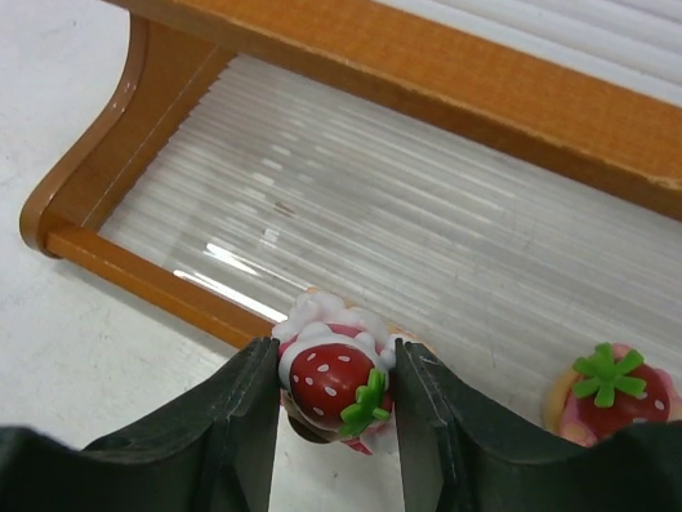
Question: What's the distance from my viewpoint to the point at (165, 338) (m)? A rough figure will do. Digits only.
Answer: 0.24

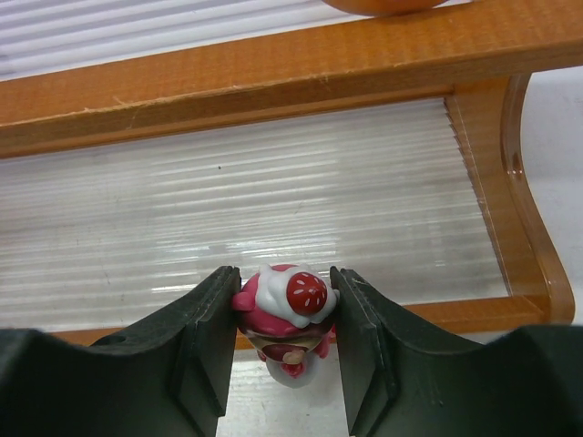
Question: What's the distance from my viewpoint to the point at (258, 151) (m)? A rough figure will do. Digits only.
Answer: 0.28

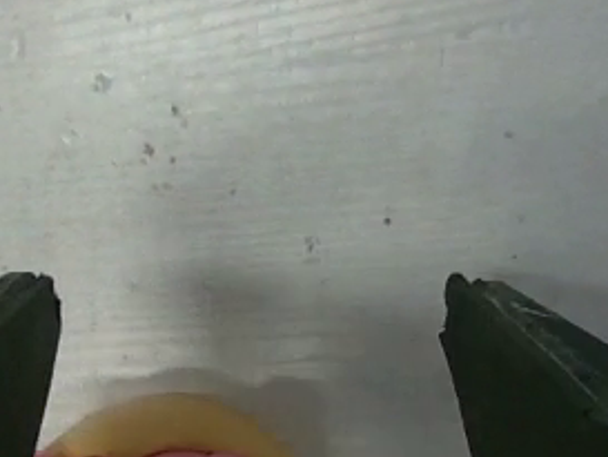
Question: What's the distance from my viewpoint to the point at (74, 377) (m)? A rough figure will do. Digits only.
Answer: 0.19

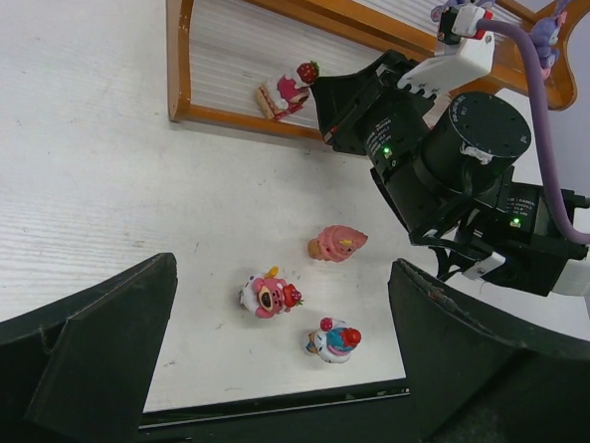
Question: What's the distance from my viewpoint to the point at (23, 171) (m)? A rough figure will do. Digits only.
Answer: 0.31

